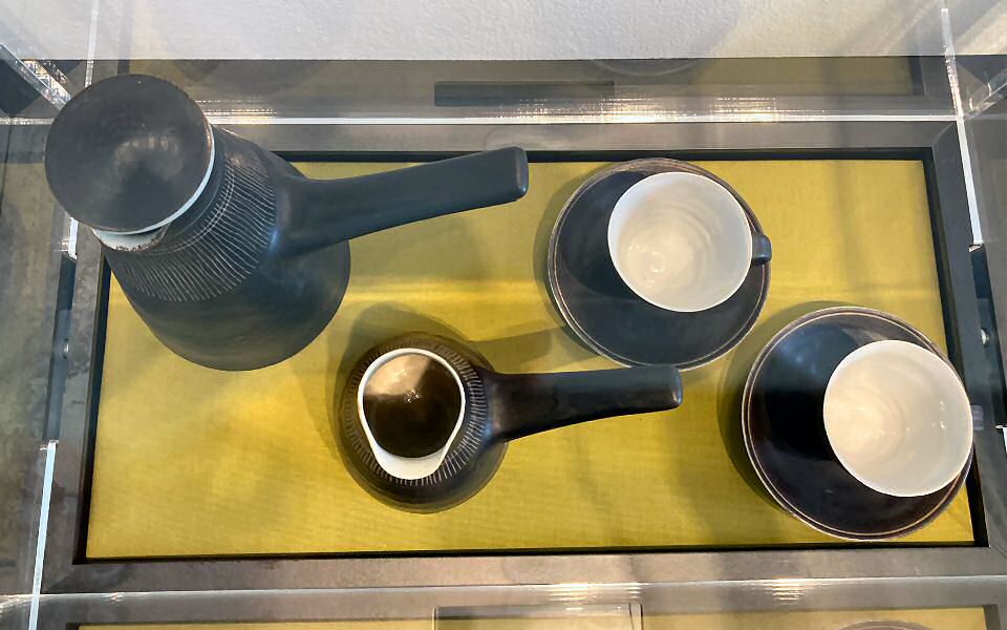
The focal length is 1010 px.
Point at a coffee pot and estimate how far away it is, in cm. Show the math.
Pixel: (234, 217)
Edges: (54, 192), (519, 196)
Apparent span = √((519 - 54)² + (196 - 192)²) = 465 px
Actual span ≈ 22.3 cm
Distance = focal length × actual span / apparent span = 1010 × 22.3 / 465 = 48.4 cm
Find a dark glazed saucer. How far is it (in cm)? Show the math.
Pixel: (805, 437)
Edges: (794, 321), (857, 540)
Apparent span = √((857 - 794)² + (540 - 321)²) = 228 px
Actual span ≈ 13.1 cm
Distance = focal length × actual span / apparent span = 1010 × 13.1 / 228 = 58.0 cm
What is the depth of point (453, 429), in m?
0.539
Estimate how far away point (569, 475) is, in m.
0.603
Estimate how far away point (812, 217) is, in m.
0.636
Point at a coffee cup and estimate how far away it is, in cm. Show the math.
Pixel: (684, 240)
Edges: (608, 219), (766, 261)
Apparent span = √((766 - 608)² + (261 - 219)²) = 163 px
Actual span ≈ 9.5 cm
Distance = focal length × actual span / apparent span = 1010 × 9.5 / 163 = 58.9 cm
